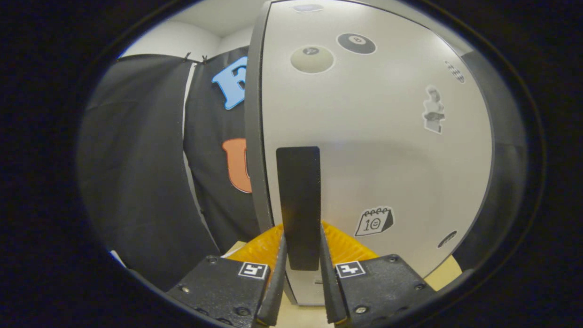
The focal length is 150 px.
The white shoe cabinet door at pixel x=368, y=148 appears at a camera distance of 13.2 cm.
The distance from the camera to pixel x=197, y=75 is 72.4 cm.
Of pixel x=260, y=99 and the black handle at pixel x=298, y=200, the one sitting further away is pixel x=260, y=99.
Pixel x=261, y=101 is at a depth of 14.4 cm.
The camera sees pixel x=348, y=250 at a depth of 7.9 cm.
